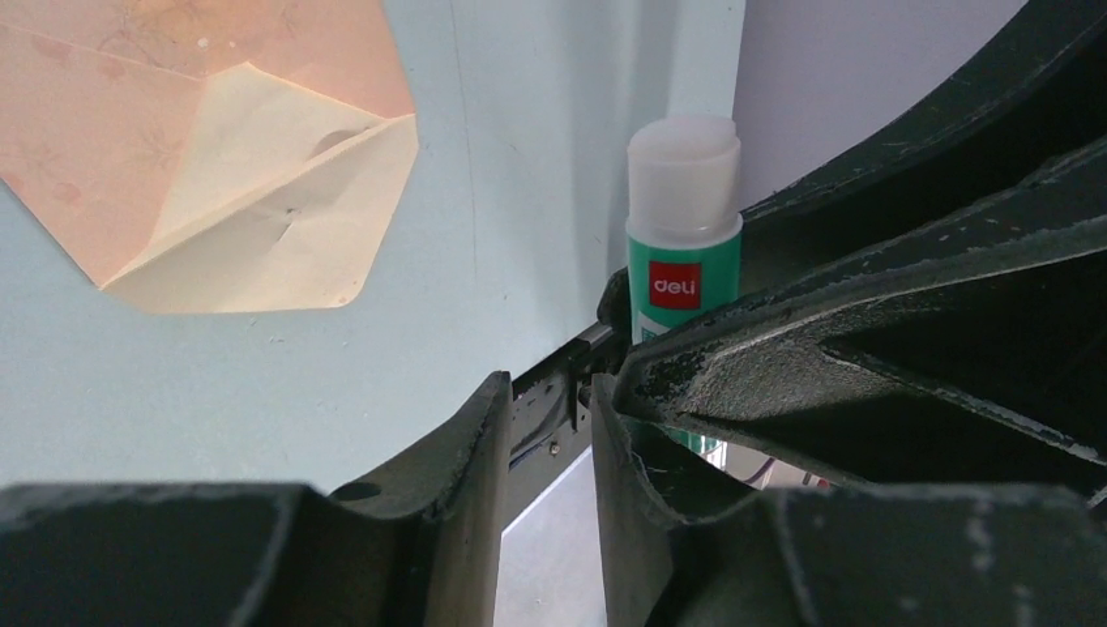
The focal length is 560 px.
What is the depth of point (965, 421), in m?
0.098
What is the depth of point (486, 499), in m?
0.093
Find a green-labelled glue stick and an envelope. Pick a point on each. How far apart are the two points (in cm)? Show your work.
Green-labelled glue stick: at (686, 149), depth ≈ 8.8 cm
Envelope: at (209, 137), depth ≈ 21.6 cm
Gap across the image ≈ 16.1 cm
Depth gap = 21.6 - 8.8 = 12.8 cm
Total distance = sqrt(gap across the image^2 + depth gap^2) = sqrt(16.1^2 + 12.8^2) = 20.6 cm
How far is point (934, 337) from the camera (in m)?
0.093
